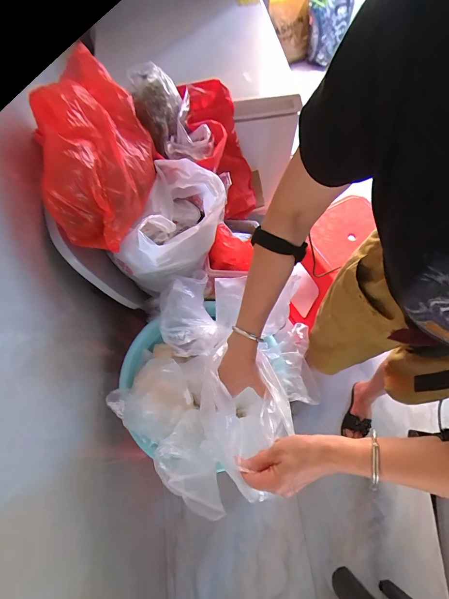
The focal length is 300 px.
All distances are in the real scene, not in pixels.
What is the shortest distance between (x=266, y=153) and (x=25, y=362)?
2.529 feet

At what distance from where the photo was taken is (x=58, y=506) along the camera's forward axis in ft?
2.931

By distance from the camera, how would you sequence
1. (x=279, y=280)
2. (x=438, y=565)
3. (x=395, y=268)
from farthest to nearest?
1. (x=438, y=565)
2. (x=279, y=280)
3. (x=395, y=268)

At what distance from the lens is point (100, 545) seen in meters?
0.936

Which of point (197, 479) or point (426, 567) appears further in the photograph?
point (426, 567)

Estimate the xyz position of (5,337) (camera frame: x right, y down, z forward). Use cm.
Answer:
(-29.5, 5.1, 40.3)

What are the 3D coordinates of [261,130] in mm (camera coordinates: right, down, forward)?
(97, -441, 781)

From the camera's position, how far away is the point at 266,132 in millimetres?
793

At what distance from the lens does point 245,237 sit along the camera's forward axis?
0.799 m

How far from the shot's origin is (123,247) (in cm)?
54.8

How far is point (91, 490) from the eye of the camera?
944mm

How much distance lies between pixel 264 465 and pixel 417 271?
11.24 inches

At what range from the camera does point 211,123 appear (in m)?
0.616

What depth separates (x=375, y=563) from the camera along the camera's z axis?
994 millimetres

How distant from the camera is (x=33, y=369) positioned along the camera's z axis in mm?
461

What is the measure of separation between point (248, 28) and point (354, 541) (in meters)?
1.910

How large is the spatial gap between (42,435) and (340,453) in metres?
0.426

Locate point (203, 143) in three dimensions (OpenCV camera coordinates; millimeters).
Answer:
(-41, -309, 593)

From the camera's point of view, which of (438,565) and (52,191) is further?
(438,565)

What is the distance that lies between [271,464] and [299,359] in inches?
12.30

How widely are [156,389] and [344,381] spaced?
996mm

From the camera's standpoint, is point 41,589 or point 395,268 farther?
point 41,589

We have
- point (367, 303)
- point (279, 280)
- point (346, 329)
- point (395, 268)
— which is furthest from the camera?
point (346, 329)
